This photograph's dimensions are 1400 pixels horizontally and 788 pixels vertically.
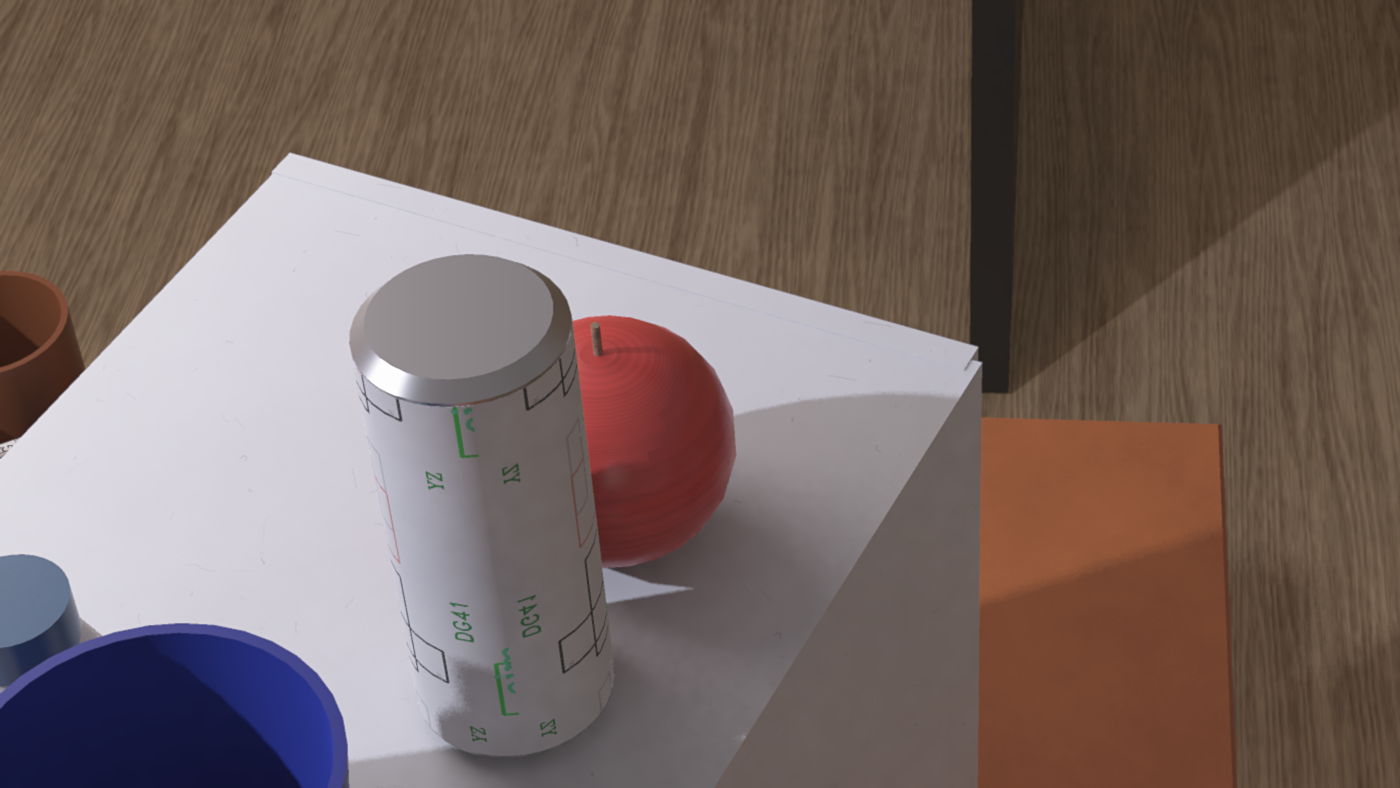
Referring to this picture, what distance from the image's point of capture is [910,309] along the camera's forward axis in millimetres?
2585

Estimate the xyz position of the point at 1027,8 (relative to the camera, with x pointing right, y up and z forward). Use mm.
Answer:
(337, 397, 2920)

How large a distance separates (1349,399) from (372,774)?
1.84 m

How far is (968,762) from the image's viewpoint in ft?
3.14

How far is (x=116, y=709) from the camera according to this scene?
64.3cm

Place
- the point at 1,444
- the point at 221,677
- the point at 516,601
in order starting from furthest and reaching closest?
the point at 1,444 > the point at 516,601 > the point at 221,677

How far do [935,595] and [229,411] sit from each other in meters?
0.22

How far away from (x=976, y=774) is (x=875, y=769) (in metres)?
0.12

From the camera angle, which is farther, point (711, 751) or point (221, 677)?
point (711, 751)

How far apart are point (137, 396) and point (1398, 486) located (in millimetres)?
1704

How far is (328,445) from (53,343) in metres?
0.46

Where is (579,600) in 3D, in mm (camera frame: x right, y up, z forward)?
(-30, -52, 714)

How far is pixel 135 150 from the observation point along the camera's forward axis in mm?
2832

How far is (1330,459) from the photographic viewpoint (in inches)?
94.89

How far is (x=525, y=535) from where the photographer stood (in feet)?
2.25

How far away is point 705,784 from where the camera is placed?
73.3 centimetres

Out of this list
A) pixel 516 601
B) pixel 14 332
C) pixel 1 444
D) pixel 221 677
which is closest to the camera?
pixel 221 677

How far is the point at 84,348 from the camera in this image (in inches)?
102.91

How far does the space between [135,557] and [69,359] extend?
0.49 metres

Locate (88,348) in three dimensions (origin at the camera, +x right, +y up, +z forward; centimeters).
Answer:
(-56.4, 4.2, 261.4)

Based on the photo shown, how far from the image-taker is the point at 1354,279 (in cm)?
257.9
